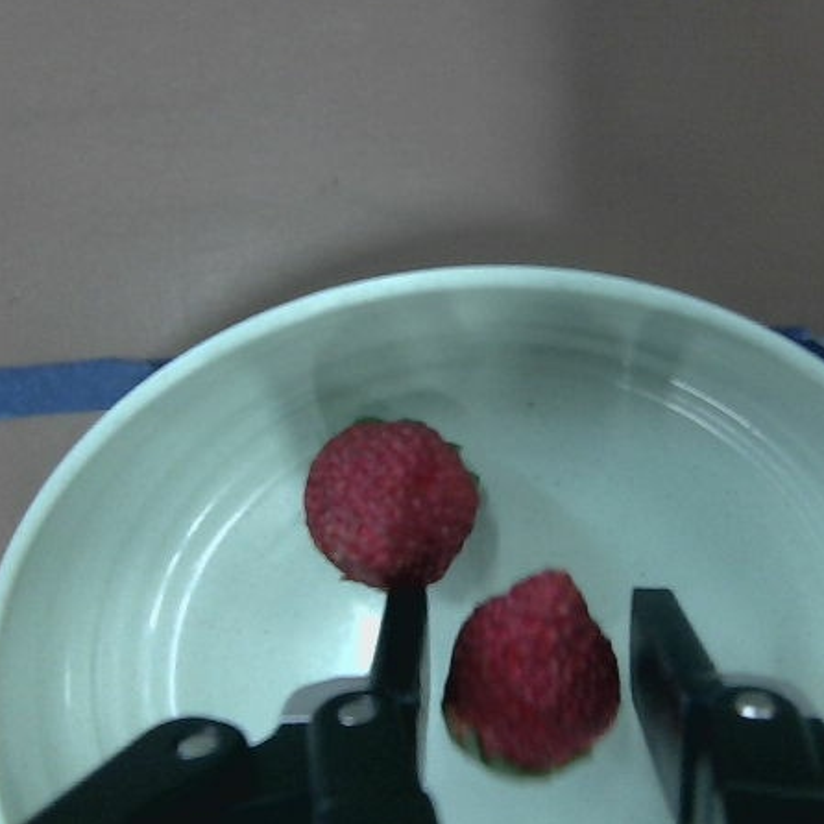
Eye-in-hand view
lateral/vertical alignment correction for the pale green plate located at (789, 470)
I need it in inches.
=> For the TCP to aim directly at the pale green plate located at (789, 470), the required in-plane correction is 1.8 inches right and 1.2 inches up.
What's the distance to the pale green plate located at (789, 470) from the camera position (inches)?
=> Along the camera's viewing axis, the pale green plate located at (789, 470) is 6.2 inches out.
